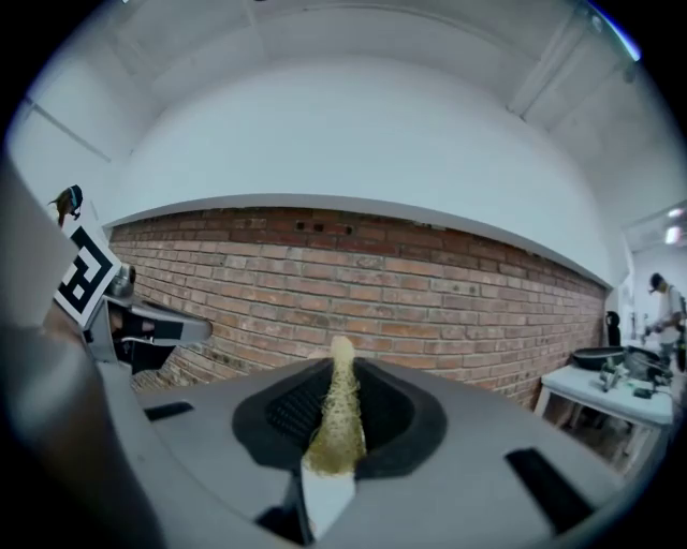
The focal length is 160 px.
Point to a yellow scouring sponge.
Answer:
(337, 429)

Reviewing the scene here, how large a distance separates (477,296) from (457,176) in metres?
0.490

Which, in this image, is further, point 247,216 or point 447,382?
point 247,216

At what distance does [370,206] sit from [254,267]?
49.5cm

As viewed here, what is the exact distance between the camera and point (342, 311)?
56.9 cm

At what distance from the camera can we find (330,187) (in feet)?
1.586

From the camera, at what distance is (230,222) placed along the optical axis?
2.058 feet

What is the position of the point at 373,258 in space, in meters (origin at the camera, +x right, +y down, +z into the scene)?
(0.105, -0.068, 0.594)

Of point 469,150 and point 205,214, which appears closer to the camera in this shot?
point 469,150

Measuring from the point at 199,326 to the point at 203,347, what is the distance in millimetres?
665

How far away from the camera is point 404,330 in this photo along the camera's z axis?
0.555m

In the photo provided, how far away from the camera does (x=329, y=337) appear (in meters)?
0.556

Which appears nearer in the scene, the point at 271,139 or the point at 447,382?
the point at 447,382

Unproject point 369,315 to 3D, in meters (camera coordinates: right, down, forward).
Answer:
(0.090, 0.137, 0.565)

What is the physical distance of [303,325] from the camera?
1.848 ft

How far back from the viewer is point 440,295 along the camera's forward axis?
1.872 ft

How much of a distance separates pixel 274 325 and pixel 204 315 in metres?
0.351

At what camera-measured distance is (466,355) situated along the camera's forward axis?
0.533 metres
